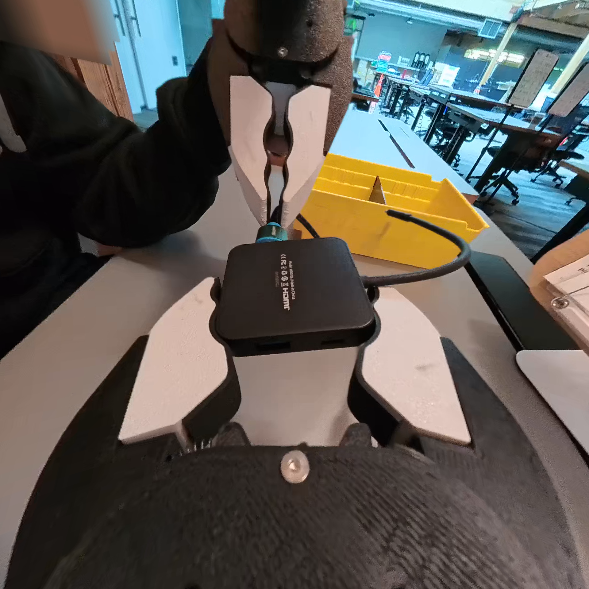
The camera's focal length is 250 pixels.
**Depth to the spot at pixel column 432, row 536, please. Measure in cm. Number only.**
4.1

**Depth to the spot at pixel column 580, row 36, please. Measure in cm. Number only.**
433.8

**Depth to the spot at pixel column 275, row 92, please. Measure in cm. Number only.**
17.8

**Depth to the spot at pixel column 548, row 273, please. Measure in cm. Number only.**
28.8

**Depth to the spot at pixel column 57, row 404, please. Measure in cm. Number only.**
21.4

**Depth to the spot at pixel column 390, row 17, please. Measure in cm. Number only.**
456.4

